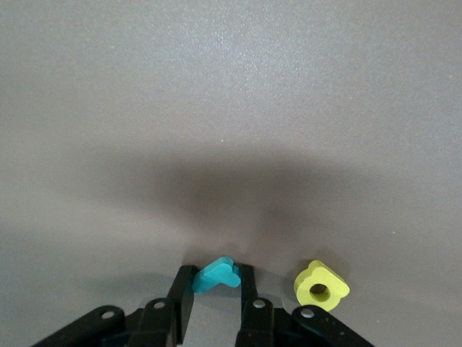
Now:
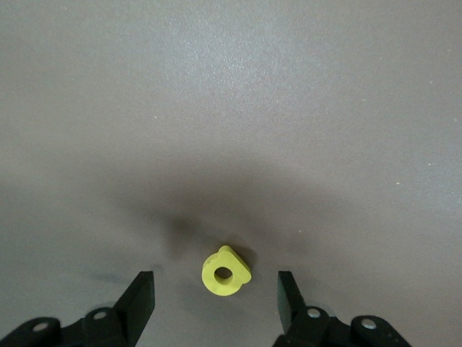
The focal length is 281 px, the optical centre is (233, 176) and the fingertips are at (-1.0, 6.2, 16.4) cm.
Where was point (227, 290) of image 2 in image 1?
[326, 308]
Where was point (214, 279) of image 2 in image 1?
[310, 297]
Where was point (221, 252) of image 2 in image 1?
[313, 268]
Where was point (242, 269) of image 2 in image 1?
[339, 282]
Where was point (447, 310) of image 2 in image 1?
out of view
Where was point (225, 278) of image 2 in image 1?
[321, 295]
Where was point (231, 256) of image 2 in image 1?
[324, 271]
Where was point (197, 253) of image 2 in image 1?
[285, 272]
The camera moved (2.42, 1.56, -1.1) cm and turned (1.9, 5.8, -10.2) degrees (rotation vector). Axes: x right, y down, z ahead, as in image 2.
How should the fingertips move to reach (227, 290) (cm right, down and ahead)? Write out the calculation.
Match in image 1: (326, 308)
Lens distortion: small
Corrected for the turn = (326, 308) rotated by (-1.9, -5.8, 10.2) degrees = (272, 328)
Parallax in x = 272 - 227 = 45 px
Pixels from centre = 272 - 233 = 39 px
Depth = (focal length * move right - pixels from centre * move ahead) / parallax = (281 * 2.42 - 39 * (-1.1)) / 45 = (680.02 - (-42.9)) / 45 = 722.92 / 45 = 16.1 cm
Right of the camera = (x - centre x) * depth / focal length = (227 - 233) * 16.1 / 281 = -0.3 cm
Down from the camera = (y - centre y) * depth / focal length = (290 - 176) * 16.1 / 281 = 6.5 cm
From the fingertips = (right, down, depth) - fingertips = (-0.3, 6.5, 16.1) - (-1.0, 6.2, 16.4) = (0.7, 0.3, -0.3) cm
Would the fingertips close on that exact spot? yes
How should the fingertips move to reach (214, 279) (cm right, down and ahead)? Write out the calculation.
Match in image 1: (310, 297)
Lens distortion: small
Corrected for the turn = (310, 297) rotated by (-1.9, -5.8, 10.2) degrees = (258, 315)
Parallax in x = 258 - 214 = 44 px
Pixels from centre = 258 - 233 = 25 px
Depth = (focal length * move right - pixels from centre * move ahead) / parallax = (281 * 2.42 - 25 * (-1.1)) / 44 = (680.02 - (-27.5)) / 44 = 707.52 / 44 = 16.1 cm
Right of the camera = (x - centre x) * depth / focal length = (214 - 233) * 16.1 / 281 = -1.1 cm
Down from the camera = (y - centre y) * depth / focal length = (279 - 176) * 16.1 / 281 = 5.9 cm
From the fingertips = (right, down, depth) - fingertips = (-1.1, 5.9, 16.1) - (-1.0, 6.2, 16.4) = (-0.1, -0.3, -0.3) cm
Would the fingertips close on that exact spot? yes
